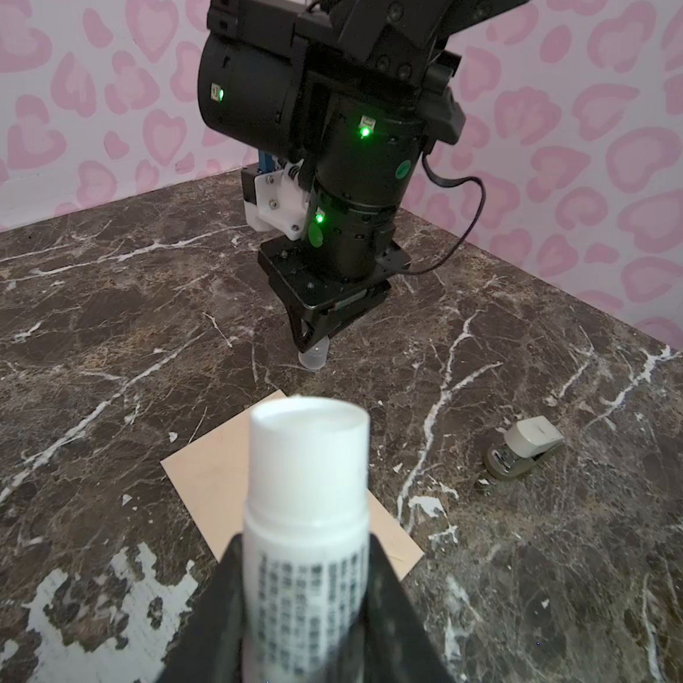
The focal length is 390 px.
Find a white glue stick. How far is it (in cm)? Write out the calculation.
Pixel: (307, 523)
Opposite edges: (243, 539), (368, 540)
Apparent span = √((368 − 243)² + (540 − 539)²) = 125 px
Physical span ≈ 2.3 cm
Distance = focal length × physical span ÷ apparent span = 390 × 2.3 ÷ 125 = 7.2 cm
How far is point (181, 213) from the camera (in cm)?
54.5
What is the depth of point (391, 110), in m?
0.194
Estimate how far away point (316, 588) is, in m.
0.067
